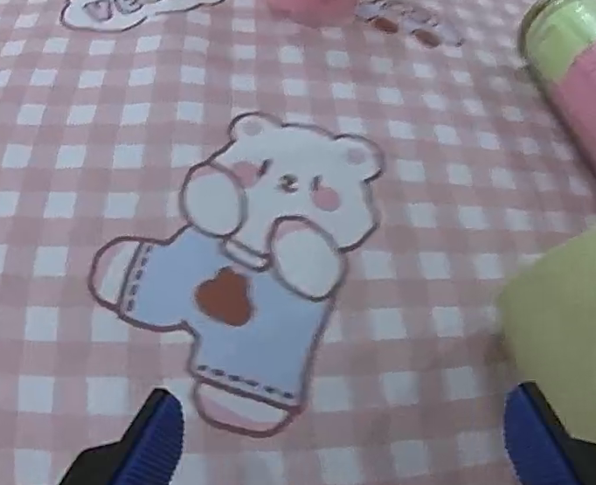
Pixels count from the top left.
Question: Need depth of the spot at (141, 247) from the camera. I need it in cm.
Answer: 18.7

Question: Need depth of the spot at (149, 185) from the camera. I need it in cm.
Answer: 20.2

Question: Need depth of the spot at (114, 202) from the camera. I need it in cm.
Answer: 19.5

